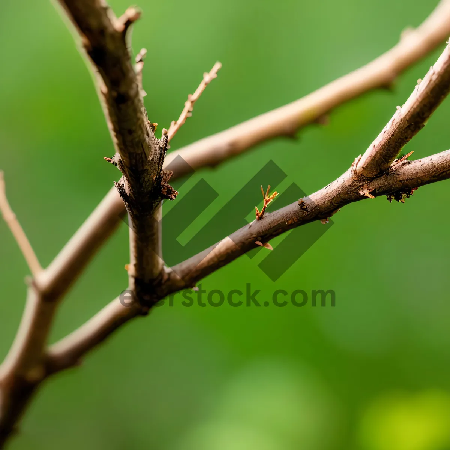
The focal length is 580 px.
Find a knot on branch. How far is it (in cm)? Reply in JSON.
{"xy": [166, 186], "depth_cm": 12.6}
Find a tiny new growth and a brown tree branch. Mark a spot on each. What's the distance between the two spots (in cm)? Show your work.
Tiny new growth: at (266, 202), depth ≈ 13.3 cm
Brown tree branch: at (193, 99), depth ≈ 13.8 cm
Gap in the image plane ≈ 3.0 cm
Depth gap = 13.8 − 13.3 = 0.5 cm
Distance = √(gap in the image plane² + depth gap²) = √(3.0² + 0.5²) = 3.0 cm
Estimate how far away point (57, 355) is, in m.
0.18
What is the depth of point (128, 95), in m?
0.10
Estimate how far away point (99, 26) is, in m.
0.10
